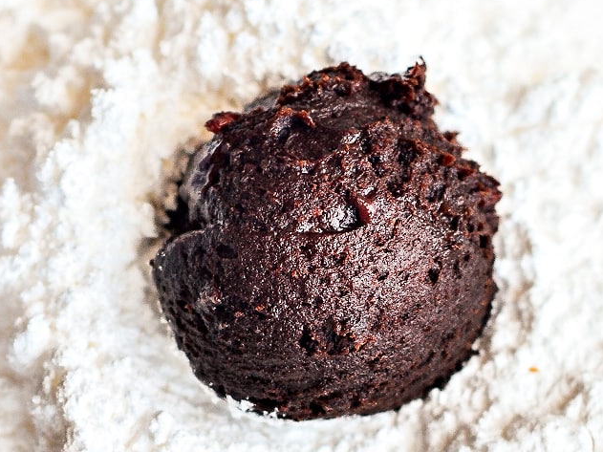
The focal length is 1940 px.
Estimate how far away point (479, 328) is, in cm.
22.3
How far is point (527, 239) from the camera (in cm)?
22.0
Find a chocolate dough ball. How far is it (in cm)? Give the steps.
Pixel: (329, 248)
Edges: (244, 398), (423, 66)
Span in pixels = √((423 − 244)² + (398 − 66)²) = 377 px
Physical span ≈ 4.1 cm
Depth = focal length × physical span / span in pixels = 1940 × 4.1 / 377 = 21.1 cm
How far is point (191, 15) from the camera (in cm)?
22.5
